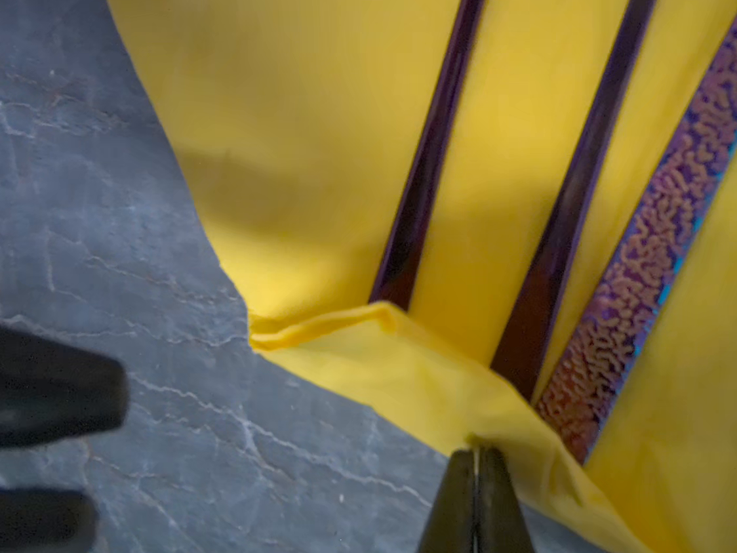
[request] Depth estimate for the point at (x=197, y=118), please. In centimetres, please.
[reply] Roughly 13.6 cm from the viewpoint.
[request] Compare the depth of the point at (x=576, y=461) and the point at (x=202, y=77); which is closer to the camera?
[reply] The point at (x=576, y=461), it seems.
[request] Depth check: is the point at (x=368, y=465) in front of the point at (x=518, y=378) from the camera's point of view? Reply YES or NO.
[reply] NO
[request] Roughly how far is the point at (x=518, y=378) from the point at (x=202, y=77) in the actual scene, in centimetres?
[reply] Around 11.3 cm.
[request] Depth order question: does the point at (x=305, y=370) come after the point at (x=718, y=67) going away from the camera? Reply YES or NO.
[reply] YES
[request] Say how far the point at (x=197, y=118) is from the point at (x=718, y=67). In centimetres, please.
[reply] Just about 13.1 cm.
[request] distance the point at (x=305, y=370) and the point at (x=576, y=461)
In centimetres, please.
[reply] Estimated: 7.2 cm.
